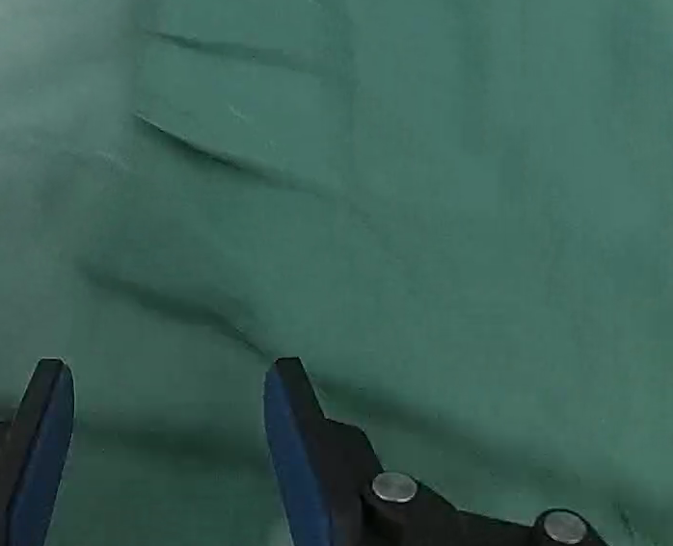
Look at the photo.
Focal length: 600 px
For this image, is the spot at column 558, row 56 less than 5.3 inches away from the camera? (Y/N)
N
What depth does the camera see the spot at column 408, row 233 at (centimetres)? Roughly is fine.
16 centimetres
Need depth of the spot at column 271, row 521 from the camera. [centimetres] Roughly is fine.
14 centimetres
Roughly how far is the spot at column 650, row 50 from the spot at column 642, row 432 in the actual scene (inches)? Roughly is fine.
4 inches
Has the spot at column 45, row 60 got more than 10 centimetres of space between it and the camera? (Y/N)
Y
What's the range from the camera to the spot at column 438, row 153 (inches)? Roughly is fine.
7 inches
